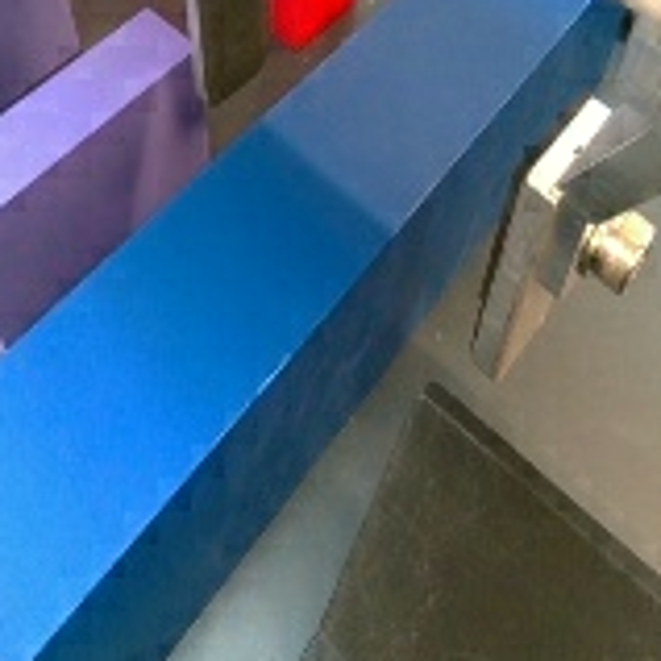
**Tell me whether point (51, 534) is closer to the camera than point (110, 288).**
Yes.

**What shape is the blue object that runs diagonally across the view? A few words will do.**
A long rectangular bar

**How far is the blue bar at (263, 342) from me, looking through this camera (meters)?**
0.112 m.

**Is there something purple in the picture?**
Yes, there is a purple object at the upper left.

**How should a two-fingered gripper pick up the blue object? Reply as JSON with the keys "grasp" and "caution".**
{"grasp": "Close the fingers on the two opposite long sides, near the middle of its length", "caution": "Keep clear of the purple object beside it"}

